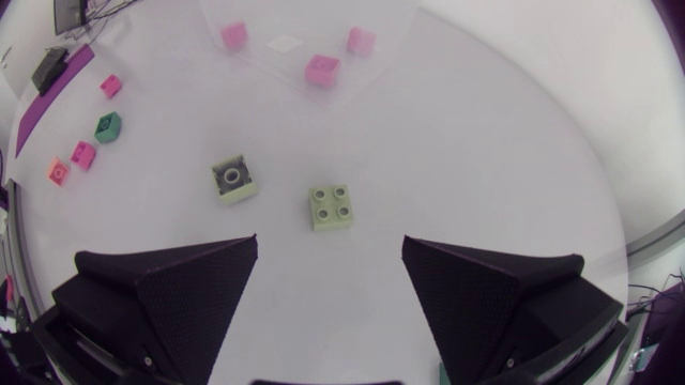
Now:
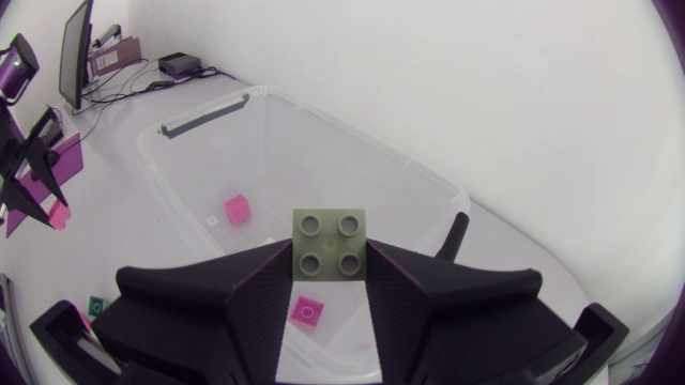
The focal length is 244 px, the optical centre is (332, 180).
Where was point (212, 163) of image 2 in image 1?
out of view
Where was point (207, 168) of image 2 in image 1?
out of view
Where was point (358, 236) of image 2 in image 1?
moved
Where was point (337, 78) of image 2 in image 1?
out of view
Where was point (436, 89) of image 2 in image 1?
out of view
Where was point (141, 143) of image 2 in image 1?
out of view
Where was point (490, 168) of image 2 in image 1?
[486, 8]
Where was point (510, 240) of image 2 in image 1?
[514, 74]
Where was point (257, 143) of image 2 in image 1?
out of view
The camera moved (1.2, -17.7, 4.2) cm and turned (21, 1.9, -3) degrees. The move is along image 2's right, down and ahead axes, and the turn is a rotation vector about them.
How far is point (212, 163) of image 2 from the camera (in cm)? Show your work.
Match in image 1: out of view, so can't triangulate
Depth ~ 28.6 cm
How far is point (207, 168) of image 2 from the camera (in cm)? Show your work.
Match in image 1: out of view, so can't triangulate
Depth ~ 28.4 cm
